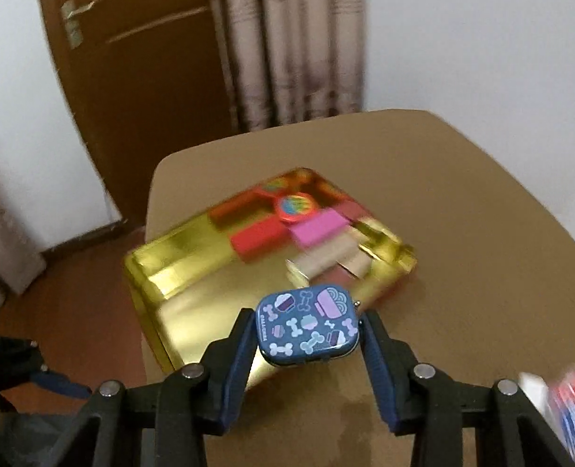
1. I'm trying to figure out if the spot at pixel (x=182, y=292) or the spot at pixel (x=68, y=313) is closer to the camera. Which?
spot at pixel (x=182, y=292)
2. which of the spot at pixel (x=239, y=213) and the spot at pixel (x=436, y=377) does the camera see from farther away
spot at pixel (x=239, y=213)
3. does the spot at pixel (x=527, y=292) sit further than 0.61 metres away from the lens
nope
